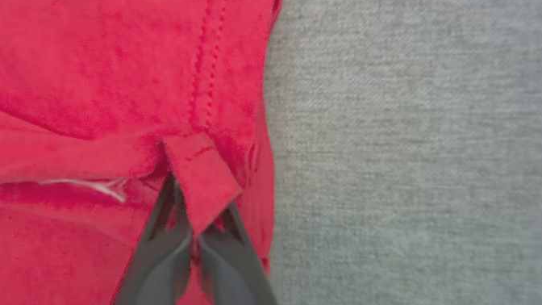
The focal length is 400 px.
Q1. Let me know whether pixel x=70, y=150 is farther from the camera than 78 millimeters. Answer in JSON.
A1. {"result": true}

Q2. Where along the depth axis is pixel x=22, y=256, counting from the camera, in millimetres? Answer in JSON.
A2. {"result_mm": 116}

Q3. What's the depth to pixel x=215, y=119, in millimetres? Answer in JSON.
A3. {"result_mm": 101}

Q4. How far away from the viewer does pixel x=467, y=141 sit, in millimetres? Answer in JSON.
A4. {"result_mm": 110}

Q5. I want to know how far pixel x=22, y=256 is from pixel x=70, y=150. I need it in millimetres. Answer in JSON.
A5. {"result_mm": 45}

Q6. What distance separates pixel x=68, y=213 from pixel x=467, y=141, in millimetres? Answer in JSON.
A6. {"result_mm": 109}

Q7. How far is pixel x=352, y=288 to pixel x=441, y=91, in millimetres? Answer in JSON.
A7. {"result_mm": 55}

